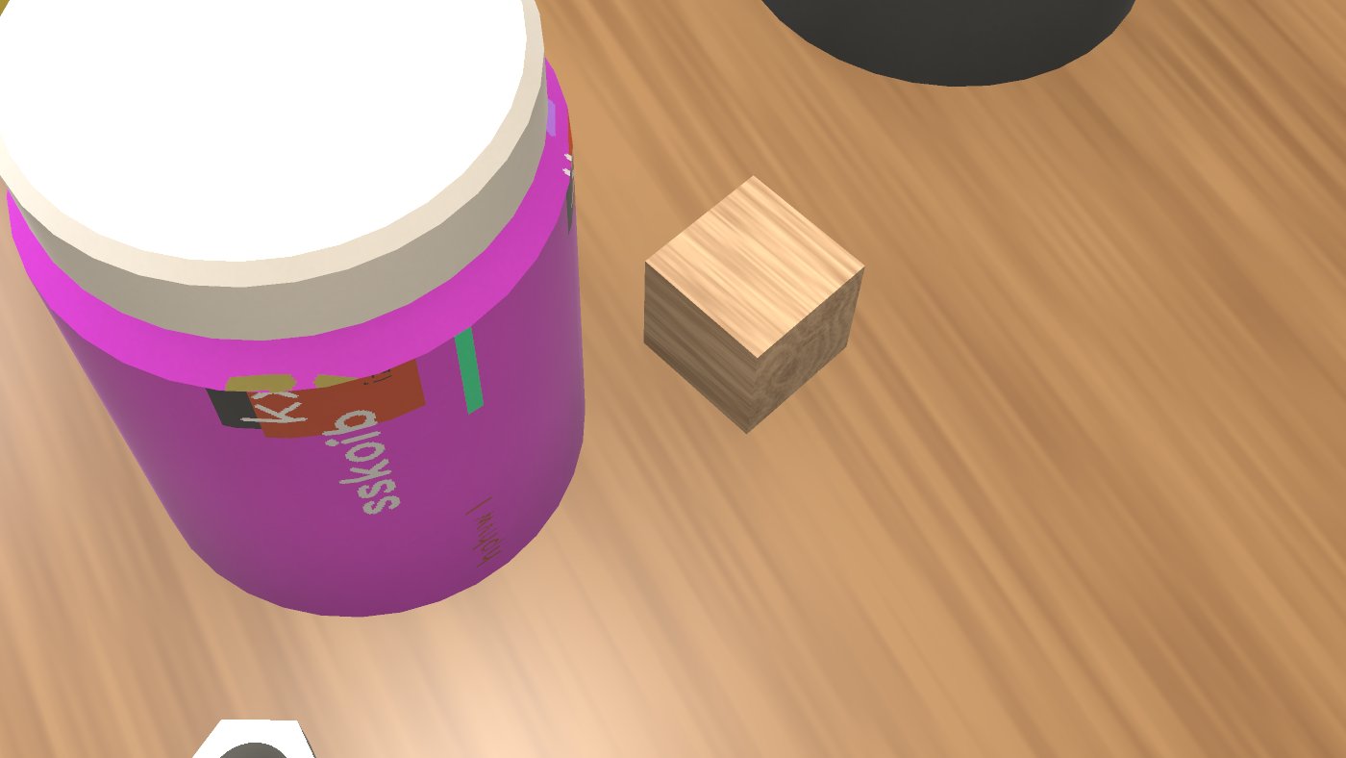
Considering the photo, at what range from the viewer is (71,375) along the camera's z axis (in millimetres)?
273

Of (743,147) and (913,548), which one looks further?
(743,147)

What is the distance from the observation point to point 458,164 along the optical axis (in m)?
0.177

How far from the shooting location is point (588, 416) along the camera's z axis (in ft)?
0.889

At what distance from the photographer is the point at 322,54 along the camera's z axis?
18.4 centimetres

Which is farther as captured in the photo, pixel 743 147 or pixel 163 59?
pixel 743 147

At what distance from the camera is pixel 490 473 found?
22.3 centimetres

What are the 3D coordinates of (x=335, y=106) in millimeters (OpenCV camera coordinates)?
(-39, -31, 180)

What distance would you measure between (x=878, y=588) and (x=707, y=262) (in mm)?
60

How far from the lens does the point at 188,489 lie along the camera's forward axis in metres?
0.216

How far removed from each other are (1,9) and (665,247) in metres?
0.120

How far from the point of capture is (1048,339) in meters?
0.281

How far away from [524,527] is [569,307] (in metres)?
0.043

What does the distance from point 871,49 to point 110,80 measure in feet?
0.541

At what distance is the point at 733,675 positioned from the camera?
0.815 feet

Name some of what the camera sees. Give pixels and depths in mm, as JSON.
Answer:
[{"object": "block", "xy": [750, 302], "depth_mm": 253}]

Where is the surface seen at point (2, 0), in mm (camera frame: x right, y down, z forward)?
(-113, -64, 265)

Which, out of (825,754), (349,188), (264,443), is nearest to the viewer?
(349,188)
